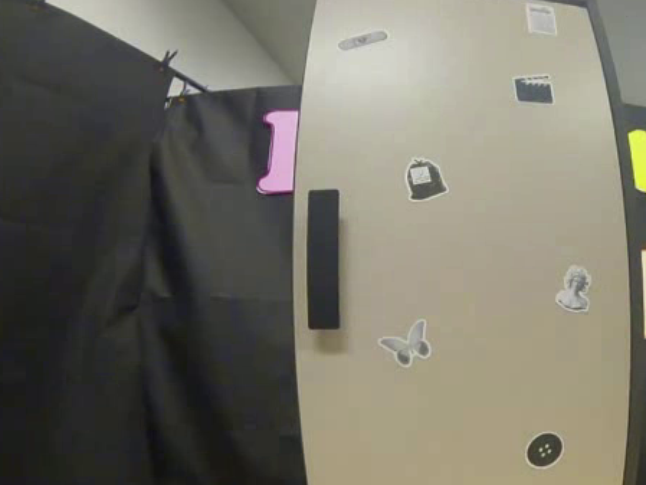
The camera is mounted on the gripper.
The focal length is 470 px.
Input: Report the depth value at the dark vertical handle at (x=324, y=259). Report lengths in centimeters. No need to be exact. Reply in plain English.
Output: Its depth is about 38 centimetres.
Input: How far are the dark vertical handle at (x=324, y=259) and the tall pale cabinet at (x=462, y=281) from each other (centimeters)? No need to be exact. Reply in plain English.
Output: approx 11 centimetres
Input: Is the tall pale cabinet at (x=462, y=281) at less than 54 centimetres from the camera?
Output: Yes
Input: Between the spot at pixel (x=442, y=372) and the spot at pixel (x=476, y=32), which is nearer the lens? Reply in plain English.
Output: the spot at pixel (x=442, y=372)
Input: Given the spot at pixel (x=580, y=441) and the spot at pixel (x=377, y=105), return the one closer to the camera. Reply in plain English.
Output: I'd say the spot at pixel (x=580, y=441).
Input: Compute the depth of the spot at pixel (x=436, y=42) in camera coordinates. Report lengths in centimeters. No need to be exact. Reply in plain English.
Output: Its depth is about 43 centimetres.
Input: The spot at pixel (x=432, y=245): less than 20 centimetres from camera?
Output: No
